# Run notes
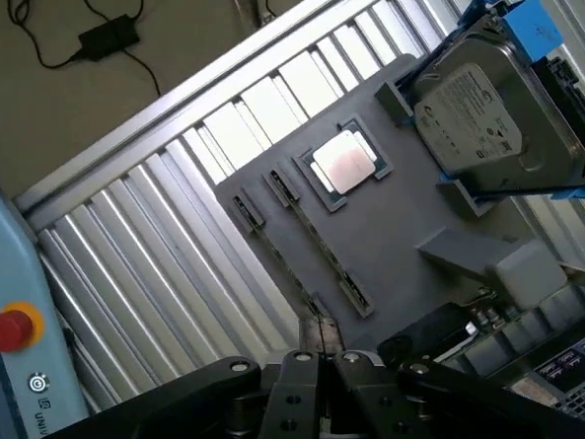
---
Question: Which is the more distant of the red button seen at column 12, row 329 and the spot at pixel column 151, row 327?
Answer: the spot at pixel column 151, row 327

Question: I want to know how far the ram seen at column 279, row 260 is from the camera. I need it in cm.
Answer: 33.5 centimetres

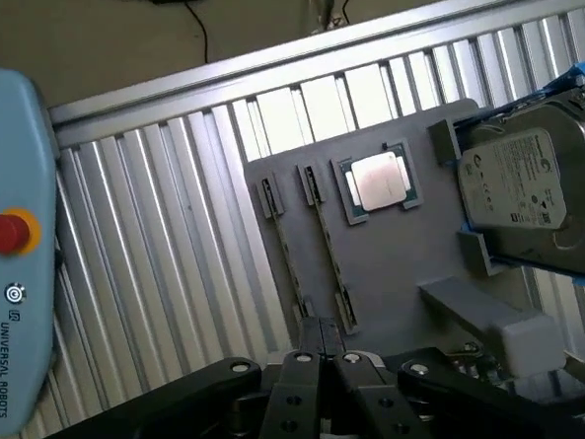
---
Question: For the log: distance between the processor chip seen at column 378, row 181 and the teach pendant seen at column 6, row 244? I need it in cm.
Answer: 28.7 centimetres

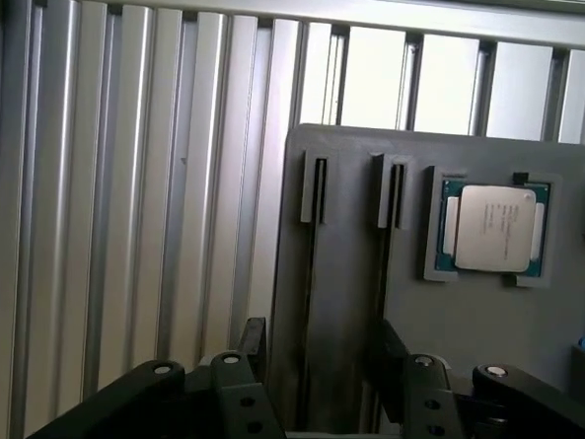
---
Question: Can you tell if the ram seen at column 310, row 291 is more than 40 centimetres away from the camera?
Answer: no

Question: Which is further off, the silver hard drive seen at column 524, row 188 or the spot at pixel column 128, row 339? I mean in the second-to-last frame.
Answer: the spot at pixel column 128, row 339

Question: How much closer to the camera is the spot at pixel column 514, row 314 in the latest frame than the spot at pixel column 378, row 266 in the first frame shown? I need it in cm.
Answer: 12.7 centimetres

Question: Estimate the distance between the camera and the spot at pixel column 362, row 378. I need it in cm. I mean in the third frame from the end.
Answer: 9.8 centimetres

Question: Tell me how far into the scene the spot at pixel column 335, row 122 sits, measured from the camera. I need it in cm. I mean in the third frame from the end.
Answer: 33.2 centimetres

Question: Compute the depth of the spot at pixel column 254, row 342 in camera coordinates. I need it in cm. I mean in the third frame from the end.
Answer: 34.6 centimetres

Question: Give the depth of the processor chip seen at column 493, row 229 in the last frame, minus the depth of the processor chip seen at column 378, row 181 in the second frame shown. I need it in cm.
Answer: -12.7 centimetres

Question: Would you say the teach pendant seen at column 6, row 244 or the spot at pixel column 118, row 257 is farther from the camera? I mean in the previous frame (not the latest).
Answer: the spot at pixel column 118, row 257

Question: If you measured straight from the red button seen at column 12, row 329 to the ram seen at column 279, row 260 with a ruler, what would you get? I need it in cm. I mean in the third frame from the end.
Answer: 20.9 centimetres

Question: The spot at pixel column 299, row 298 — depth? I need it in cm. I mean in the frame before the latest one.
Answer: 32.8 centimetres

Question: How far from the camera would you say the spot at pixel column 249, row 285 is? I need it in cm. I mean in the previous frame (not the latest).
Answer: 34.3 centimetres

